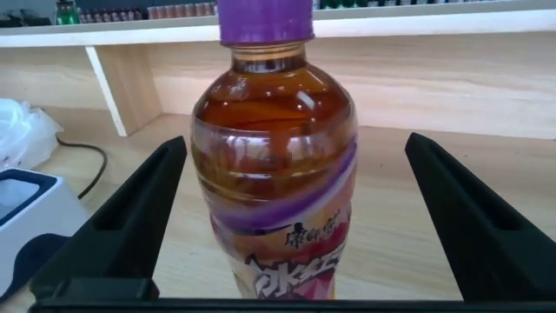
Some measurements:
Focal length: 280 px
need distance the spot at x=531, y=138 to the spot at x=538, y=85
Give it in inches. Digits only.
2.6

need distance the spot at x=83, y=97 to the spot at x=387, y=128
Give it in inches. Digits only.
23.4

need distance the spot at x=46, y=154 to the spot at x=448, y=284
Give it in inches. Digits only.
20.8

is the spot at x=531, y=138 behind the spot at x=448, y=284 depth-wise
yes

